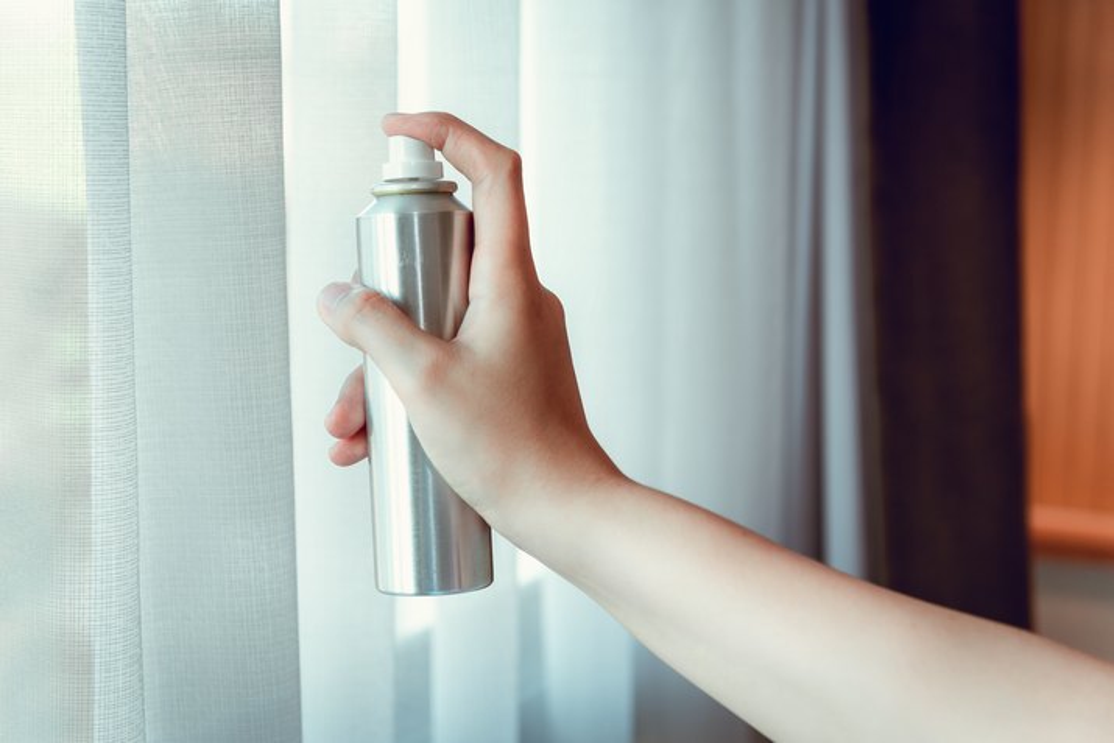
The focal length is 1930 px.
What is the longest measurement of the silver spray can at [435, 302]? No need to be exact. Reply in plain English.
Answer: It comes to about 185 mm.
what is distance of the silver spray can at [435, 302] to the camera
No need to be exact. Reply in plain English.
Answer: Its depth is about 778 mm.
